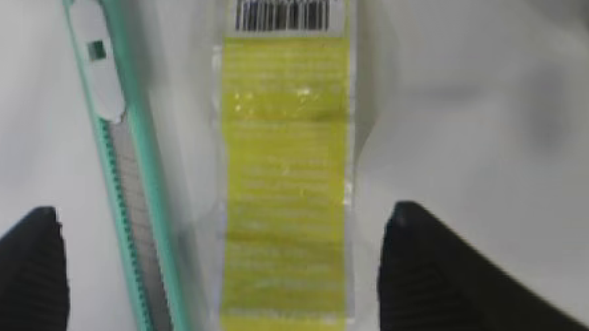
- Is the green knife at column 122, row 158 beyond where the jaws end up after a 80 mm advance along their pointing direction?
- No.
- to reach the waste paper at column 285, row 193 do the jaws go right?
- Yes.
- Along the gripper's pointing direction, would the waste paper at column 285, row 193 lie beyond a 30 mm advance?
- Yes.
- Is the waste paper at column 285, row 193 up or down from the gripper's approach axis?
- Move down.
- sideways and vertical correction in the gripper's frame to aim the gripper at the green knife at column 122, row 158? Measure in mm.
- Shift 26 mm left and 22 mm down.
